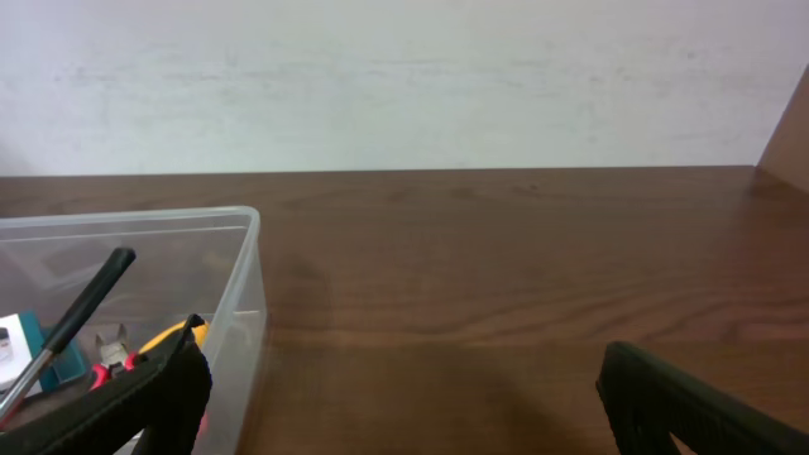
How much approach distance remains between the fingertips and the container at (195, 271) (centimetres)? 21.4 centimetres.
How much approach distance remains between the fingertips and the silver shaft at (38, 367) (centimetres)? 12.9 centimetres.
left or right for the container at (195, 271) Left.
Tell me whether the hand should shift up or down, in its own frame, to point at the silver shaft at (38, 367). Down.
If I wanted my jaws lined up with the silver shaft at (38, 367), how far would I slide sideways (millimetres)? Left by 237 millimetres.
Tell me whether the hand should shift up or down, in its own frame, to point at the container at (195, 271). Down.
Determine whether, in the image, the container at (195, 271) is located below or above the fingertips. Above.
